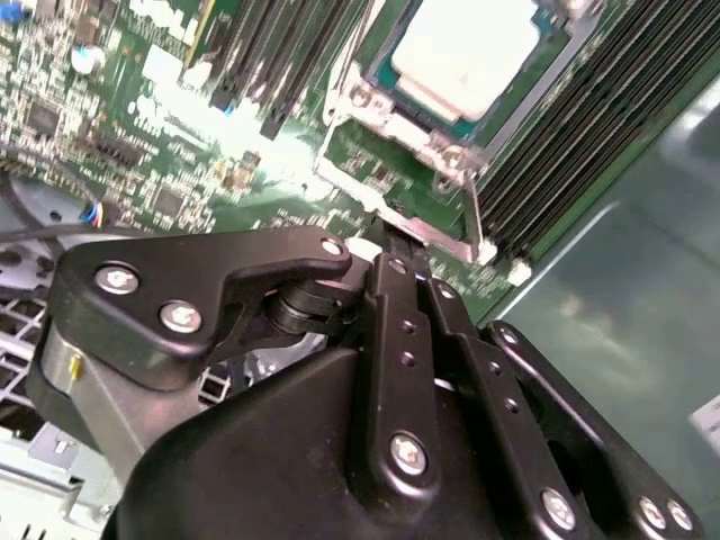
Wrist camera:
**Question:** Identify whichever of the spot at pixel (523, 296) and the spot at pixel (701, 50) lies farther from the camera.
**Answer:** The spot at pixel (523, 296).

**Question:** Guess how far the spot at pixel (141, 277) is from the lens.
**Answer:** 7.3cm.

**Question:** the camera and the cpu cover at (388, 125) more than 40cm apart? Reply YES or NO.
**Answer:** NO.

**Question:** How far off is the spot at pixel (257, 161) from whoever took this picture?
**Answer:** 19.3cm.

**Question:** Is the spot at pixel (489, 18) nearer than 22cm to the camera or not? Reply YES or NO.
**Answer:** YES.

**Question:** Is distance camera to the spot at pixel (374, 168) smaller than 10cm? Reply YES or NO.
**Answer:** NO.

**Question:** What distance separates the cpu cover at (388, 125) from the spot at pixel (497, 92)?
**Answer:** 4.3cm.

